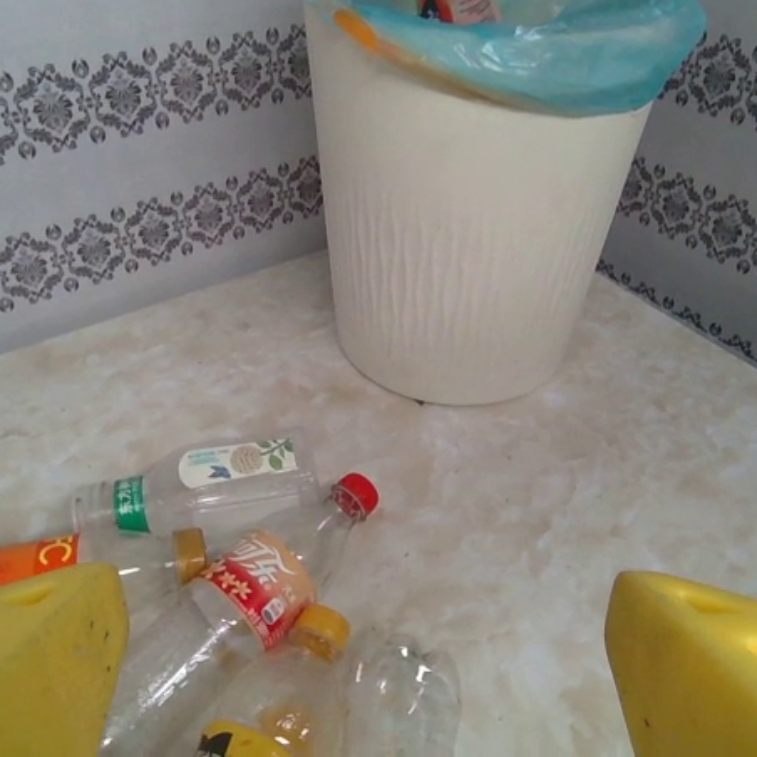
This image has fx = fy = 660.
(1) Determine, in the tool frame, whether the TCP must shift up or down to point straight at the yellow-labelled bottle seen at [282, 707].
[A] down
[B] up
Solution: [A]
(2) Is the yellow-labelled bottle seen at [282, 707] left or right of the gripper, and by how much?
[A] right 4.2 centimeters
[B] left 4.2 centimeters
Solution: [B]
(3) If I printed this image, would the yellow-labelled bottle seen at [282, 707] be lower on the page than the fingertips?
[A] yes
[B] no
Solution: [A]
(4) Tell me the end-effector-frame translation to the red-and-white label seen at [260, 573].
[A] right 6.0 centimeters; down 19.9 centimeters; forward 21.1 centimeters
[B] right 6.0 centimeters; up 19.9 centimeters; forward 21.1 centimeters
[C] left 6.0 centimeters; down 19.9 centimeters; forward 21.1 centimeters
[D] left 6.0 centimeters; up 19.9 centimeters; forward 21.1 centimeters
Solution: [C]
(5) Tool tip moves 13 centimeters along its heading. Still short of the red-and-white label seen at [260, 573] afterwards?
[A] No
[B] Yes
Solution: [B]
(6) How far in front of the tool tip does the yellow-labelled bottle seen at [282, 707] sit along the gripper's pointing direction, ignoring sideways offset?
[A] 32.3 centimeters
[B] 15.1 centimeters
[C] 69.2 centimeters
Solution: [B]
